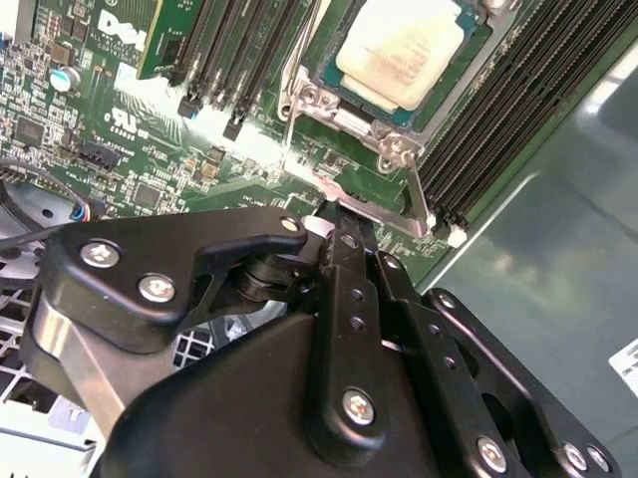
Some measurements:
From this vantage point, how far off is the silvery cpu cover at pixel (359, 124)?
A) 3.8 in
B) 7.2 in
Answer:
B) 7.2 in
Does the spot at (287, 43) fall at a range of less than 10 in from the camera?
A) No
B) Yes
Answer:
B) Yes
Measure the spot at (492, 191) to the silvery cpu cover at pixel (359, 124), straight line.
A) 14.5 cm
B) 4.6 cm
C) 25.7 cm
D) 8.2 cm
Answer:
D) 8.2 cm
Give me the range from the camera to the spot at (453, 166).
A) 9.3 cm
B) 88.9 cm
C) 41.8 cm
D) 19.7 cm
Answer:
D) 19.7 cm
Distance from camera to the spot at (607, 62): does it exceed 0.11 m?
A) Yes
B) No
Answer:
A) Yes
